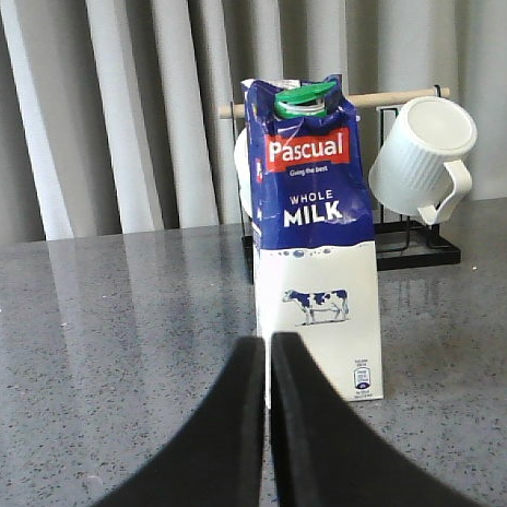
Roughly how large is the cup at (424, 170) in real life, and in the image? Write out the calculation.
Physical span ≈ 11.7 cm
Edge pixels: (402, 215), (457, 105)
Apparent span = sqrt((457 - 402)^2 + (215 - 105)^2) = 123 px
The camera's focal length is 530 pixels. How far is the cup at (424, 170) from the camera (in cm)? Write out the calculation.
Distance from the camera = focal length * physical span / apparent span = 530 * 11.7 / 123 = 50.4 cm
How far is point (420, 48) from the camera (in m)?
0.724
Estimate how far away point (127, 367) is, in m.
0.407
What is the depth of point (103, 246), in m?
0.707
